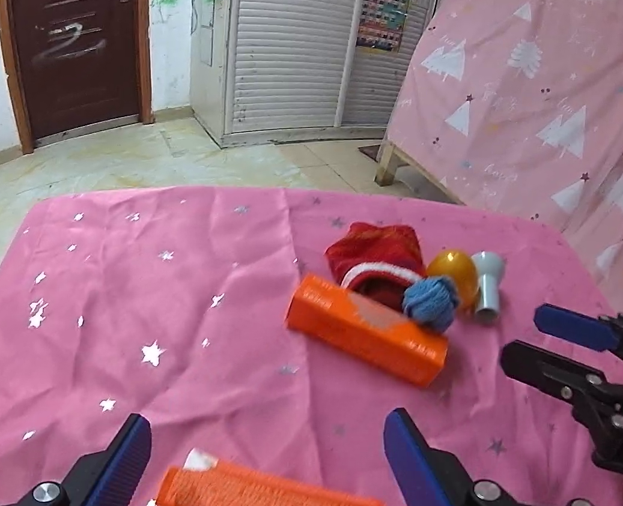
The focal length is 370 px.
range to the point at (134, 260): 23.0cm
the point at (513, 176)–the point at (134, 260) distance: 147.0cm
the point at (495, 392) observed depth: 20.4cm
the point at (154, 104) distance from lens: 221.2cm
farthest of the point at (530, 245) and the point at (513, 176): The point at (513, 176)
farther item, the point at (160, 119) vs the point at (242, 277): The point at (160, 119)
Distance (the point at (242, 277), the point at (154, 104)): 244.5cm
